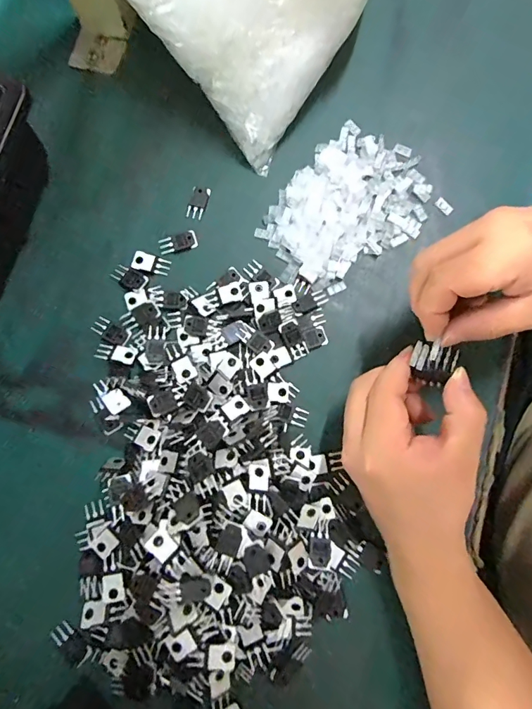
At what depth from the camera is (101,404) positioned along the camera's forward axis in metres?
0.33

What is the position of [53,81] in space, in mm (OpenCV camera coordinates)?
(-202, -261, 391)

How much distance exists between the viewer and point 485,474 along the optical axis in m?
0.33

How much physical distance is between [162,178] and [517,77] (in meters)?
0.91

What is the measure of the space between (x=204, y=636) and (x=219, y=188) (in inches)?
13.37

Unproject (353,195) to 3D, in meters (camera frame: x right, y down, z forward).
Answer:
(0.075, -0.137, 0.347)

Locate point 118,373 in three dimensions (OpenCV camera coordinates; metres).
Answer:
(-0.115, 0.015, 0.330)

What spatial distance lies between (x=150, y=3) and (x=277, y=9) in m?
0.10

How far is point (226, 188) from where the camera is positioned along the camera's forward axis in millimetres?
362

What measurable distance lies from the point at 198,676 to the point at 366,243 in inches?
13.35

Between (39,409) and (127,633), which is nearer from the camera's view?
(127,633)

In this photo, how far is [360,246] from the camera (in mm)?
347

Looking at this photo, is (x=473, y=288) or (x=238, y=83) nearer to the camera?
(x=473, y=288)

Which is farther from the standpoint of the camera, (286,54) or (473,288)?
(286,54)

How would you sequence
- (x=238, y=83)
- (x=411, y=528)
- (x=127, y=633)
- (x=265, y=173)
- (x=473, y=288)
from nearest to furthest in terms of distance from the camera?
(x=473, y=288)
(x=411, y=528)
(x=127, y=633)
(x=238, y=83)
(x=265, y=173)

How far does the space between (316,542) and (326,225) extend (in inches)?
9.66

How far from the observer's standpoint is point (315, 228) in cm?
34.1

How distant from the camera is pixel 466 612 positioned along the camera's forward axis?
25.9cm

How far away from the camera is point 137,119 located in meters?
0.36

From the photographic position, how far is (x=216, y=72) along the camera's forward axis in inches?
12.76

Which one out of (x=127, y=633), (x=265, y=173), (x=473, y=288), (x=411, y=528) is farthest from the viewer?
(x=265, y=173)

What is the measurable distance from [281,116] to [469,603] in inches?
15.13

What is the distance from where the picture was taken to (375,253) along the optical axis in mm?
349
